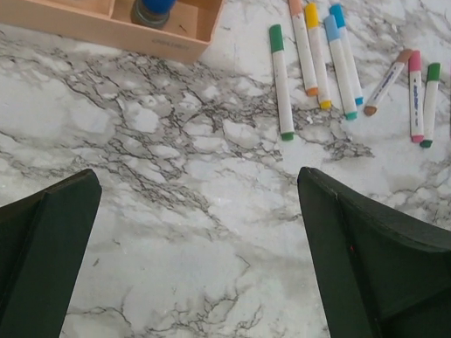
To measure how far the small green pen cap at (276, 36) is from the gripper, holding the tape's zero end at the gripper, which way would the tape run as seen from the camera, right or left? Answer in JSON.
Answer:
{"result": "right"}
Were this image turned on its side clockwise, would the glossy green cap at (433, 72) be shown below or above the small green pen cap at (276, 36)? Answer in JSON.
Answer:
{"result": "below"}
